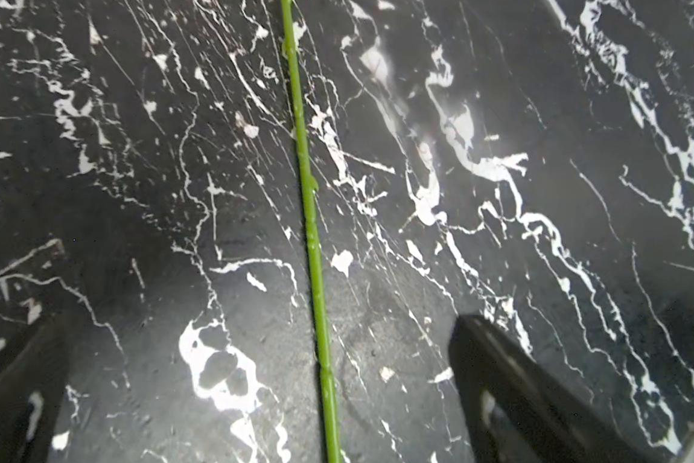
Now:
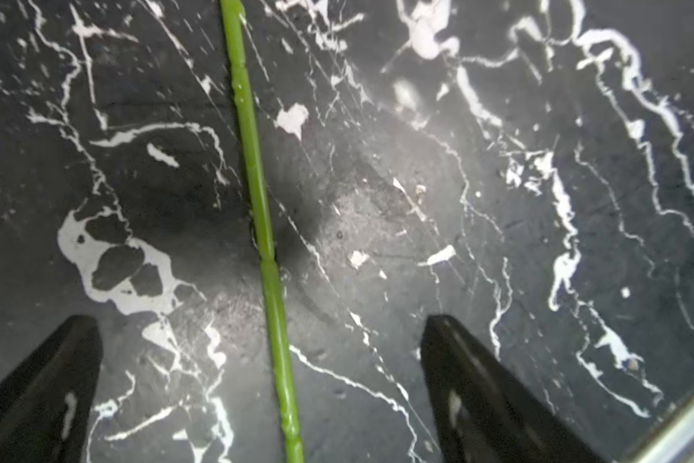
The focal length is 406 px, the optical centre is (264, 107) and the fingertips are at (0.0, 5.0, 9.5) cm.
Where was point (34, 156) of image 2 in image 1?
[171, 277]
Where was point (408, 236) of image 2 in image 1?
[420, 358]
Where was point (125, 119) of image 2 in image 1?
[234, 253]
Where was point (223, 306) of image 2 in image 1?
[290, 408]
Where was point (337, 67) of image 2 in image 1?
[371, 226]
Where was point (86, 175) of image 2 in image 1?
[204, 293]
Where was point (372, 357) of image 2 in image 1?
out of view
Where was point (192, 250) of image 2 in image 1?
[271, 359]
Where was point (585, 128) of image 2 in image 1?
[532, 281]
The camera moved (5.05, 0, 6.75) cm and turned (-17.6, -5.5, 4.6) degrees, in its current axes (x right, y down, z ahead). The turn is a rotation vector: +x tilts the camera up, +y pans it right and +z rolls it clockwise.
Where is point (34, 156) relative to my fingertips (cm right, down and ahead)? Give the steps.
Match in image 1: (171, 277)
Lens distortion: small
With the camera's turn undone = (171, 277) rotated by (17.6, 5.5, -4.6) degrees = (225, 147)
Parallax in x = 225 − 34 = 191 px
Pixels from centre = 225 − 264 = -39 px
Depth = (focal length × move right − pixels from centre × move ahead) ÷ parallax = (406 × 5.05 − (-39) × 6.75) ÷ 191 = (2050.3 − (-263.25)) ÷ 191 = 2313.55 ÷ 191 = 12.1 cm
Right of the camera = (x − centre x) × depth ÷ focal length = (34 − 264) × 12.1 ÷ 406 = -6.9 cm
Down from the camera = (y − centre y) × depth ÷ focal length = (156 − 107) × 12.1 ÷ 406 = 1.5 cm
Offset = (right, down, depth) − fingertips = (-6.9, 1.5, 12.1) − (0.0, 5.0, 9.5) = (-6.9, -3.5, 2.6) cm
If I closed now, would that point be between the fingertips? no
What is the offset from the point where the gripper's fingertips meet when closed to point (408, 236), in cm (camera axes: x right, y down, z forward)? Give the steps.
Match in image 1: (420, 358)
Lens distortion: small
With the camera's turn undone = (420, 358) rotated by (17.6, 5.5, -4.6) degrees = (458, 203)
Parallax in x = 458 − 408 = 50 px
Pixels from centre = 458 − 264 = 194 px
Depth = (focal length × move right − pixels from centre × move ahead) ÷ parallax = (406 × 5.05 − 194 × 6.75) ÷ 50 = (2050.3 − 1309.5) ÷ 50 = 740.8 ÷ 50 = 14.8 cm
Right of the camera ≈ 5.3 cm
Down from the camera ≈ 4.4 cm
Offset = (right, down, depth) − fingertips = (5.3, 4.4, 14.8) − (0.0, 5.0, 9.5) = (5.3, -0.6, 5.3) cm
If I closed now, would that point be between the fingertips? no
